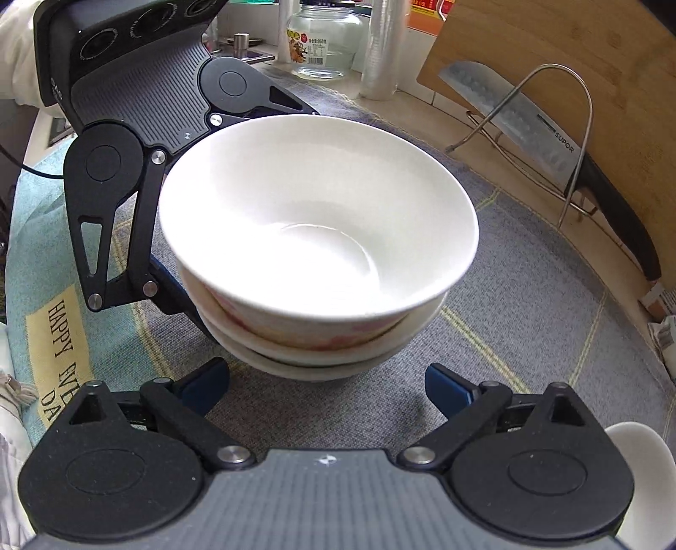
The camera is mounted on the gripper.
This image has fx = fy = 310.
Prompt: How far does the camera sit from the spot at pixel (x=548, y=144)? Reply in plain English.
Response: The depth is 21.2 centimeters.

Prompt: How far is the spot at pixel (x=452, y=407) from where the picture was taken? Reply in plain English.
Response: Approximately 10.5 centimeters.

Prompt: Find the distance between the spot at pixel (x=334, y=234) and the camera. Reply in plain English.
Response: Estimated at 15.3 centimeters.

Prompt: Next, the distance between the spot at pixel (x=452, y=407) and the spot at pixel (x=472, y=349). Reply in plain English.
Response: 8.3 centimeters

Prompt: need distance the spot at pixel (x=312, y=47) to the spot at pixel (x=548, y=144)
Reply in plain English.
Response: About 34.1 centimeters apart.

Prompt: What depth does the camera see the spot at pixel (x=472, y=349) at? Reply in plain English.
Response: The depth is 17.7 centimeters.

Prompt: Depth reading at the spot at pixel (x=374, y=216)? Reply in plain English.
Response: It's about 14.4 centimeters away.

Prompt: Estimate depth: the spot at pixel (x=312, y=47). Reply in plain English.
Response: About 35.3 centimeters.

